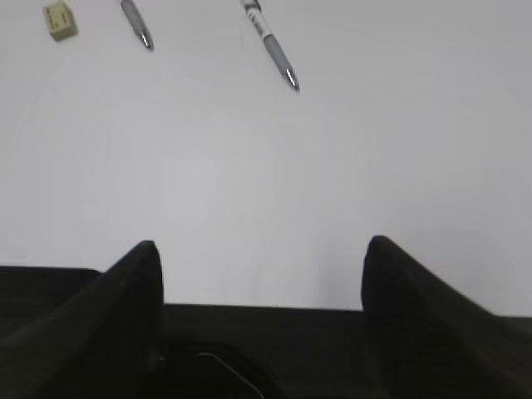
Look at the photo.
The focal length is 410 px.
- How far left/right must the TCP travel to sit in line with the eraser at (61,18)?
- left 18.1 centimetres
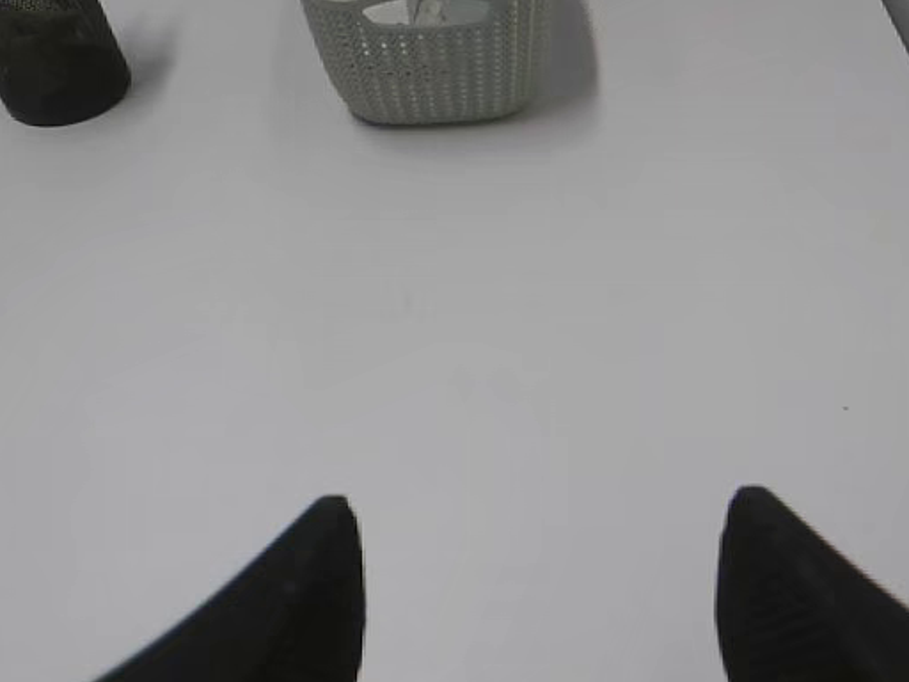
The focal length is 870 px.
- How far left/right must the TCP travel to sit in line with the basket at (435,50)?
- left 5.3 centimetres
